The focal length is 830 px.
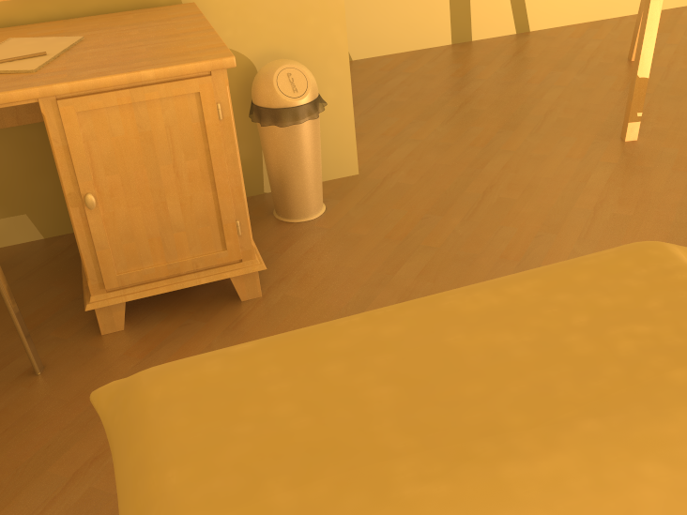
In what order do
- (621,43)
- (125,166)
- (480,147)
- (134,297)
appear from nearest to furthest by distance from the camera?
(125,166)
(134,297)
(480,147)
(621,43)

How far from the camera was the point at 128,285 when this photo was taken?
90.8 inches

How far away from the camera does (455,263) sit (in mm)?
2510

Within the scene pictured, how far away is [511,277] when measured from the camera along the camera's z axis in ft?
5.35

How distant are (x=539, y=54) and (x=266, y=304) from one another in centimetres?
251

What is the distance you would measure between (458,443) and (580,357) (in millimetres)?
290

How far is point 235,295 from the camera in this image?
246 centimetres

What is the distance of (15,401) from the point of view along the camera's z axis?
2.13 metres

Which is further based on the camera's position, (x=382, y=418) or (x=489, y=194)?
(x=489, y=194)

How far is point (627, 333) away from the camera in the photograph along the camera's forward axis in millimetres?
1432

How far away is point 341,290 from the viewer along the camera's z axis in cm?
244

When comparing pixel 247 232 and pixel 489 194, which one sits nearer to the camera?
pixel 247 232

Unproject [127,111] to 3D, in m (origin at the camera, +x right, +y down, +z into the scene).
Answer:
(-0.53, -0.36, 2.08)

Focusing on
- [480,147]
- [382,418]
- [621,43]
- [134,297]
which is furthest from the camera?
[621,43]

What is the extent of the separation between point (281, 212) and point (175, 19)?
0.73m

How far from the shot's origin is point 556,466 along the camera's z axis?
118 cm

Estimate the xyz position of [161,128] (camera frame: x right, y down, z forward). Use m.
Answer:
(-0.46, -0.33, 2.12)

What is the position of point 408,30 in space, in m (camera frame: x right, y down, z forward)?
(0.35, -1.22, 4.41)

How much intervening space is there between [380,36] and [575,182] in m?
1.84

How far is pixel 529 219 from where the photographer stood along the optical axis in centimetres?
270

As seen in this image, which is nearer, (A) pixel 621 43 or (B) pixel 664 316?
(B) pixel 664 316

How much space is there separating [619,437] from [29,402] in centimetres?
148

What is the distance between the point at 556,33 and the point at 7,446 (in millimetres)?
3647
